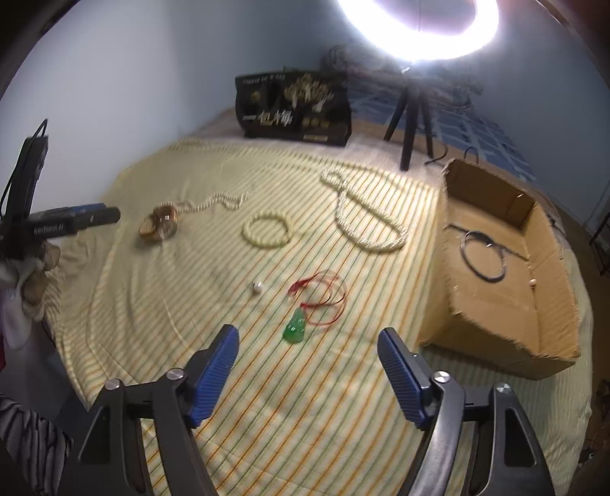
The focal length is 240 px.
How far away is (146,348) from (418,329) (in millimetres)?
256

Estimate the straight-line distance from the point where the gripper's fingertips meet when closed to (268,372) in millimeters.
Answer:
70

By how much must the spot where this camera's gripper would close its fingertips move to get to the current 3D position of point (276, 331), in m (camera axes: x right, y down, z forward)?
(-0.027, 0.019, 0.063)

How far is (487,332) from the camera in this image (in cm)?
11.4

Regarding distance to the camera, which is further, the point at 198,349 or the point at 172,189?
the point at 172,189

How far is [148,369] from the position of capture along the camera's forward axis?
0.546 feet

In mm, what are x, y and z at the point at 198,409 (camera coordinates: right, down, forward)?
(-35, 47, 60)

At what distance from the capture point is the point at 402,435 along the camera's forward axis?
0.432 feet

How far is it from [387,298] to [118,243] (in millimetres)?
368

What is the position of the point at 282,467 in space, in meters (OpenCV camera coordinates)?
(-0.018, 0.146, 0.123)

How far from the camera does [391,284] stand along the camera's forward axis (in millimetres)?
214

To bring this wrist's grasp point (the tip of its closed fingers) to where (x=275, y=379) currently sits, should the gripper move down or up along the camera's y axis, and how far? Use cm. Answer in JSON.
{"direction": "down", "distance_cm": 5.2}

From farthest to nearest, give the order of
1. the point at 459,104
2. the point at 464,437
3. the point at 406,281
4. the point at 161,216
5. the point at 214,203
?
the point at 459,104
the point at 214,203
the point at 161,216
the point at 406,281
the point at 464,437

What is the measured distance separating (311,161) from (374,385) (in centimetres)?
33.8

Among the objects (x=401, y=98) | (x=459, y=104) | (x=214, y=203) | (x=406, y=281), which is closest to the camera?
(x=406, y=281)

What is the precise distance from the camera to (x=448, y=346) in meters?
0.151

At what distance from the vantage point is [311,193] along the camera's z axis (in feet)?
1.008

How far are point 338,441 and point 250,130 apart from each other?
0.538 m

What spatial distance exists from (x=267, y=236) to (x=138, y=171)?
0.397 m

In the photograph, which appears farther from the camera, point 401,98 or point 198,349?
point 401,98

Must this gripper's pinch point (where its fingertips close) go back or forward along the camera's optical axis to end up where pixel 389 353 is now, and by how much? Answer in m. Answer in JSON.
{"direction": "back", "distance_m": 0.037}

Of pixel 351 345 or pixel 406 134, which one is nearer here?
pixel 351 345

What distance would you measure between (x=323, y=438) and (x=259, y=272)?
161mm

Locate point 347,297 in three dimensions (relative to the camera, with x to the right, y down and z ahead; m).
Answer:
(0.037, 0.028, 0.209)

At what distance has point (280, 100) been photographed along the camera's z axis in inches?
14.83

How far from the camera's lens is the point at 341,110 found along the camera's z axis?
35.4 centimetres

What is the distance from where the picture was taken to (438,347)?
17.3 cm
